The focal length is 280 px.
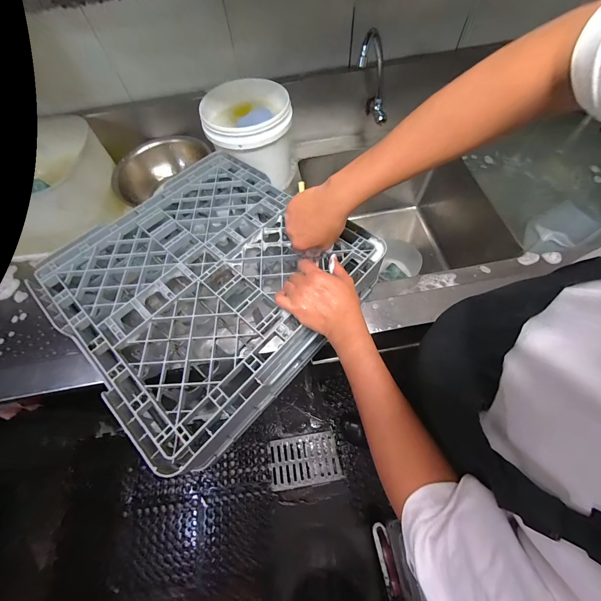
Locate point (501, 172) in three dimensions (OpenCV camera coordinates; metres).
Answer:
(0.588, -0.373, 0.820)

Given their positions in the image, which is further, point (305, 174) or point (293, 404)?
point (293, 404)

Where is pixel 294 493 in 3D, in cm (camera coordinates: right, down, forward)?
(-2.5, 81.7, 118.7)

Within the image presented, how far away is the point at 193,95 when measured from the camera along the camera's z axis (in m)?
0.766

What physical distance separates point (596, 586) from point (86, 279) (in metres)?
0.695

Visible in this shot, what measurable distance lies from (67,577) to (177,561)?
40.1 cm

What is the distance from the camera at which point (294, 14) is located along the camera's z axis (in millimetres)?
645

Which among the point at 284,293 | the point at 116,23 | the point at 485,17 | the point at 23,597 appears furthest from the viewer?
the point at 23,597

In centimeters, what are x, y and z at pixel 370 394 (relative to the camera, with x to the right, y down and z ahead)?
(9.0, 12.1, 36.1)

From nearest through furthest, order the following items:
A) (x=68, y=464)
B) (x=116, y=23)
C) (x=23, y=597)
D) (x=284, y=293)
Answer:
(x=284, y=293), (x=116, y=23), (x=23, y=597), (x=68, y=464)

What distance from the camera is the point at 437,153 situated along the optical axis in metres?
0.314

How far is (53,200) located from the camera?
61.7cm

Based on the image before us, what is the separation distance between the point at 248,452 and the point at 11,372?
36.50 inches

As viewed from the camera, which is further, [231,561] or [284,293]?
[231,561]

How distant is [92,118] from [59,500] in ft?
4.611

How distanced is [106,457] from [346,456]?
1083 mm

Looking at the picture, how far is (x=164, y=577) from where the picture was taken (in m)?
1.045

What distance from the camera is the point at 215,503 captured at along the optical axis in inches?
45.69

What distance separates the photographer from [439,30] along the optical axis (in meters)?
0.698

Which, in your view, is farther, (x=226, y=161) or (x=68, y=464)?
(x=68, y=464)

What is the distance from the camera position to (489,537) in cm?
21.6

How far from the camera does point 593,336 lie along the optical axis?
20.6 centimetres

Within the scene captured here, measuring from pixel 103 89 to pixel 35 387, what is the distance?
0.728m
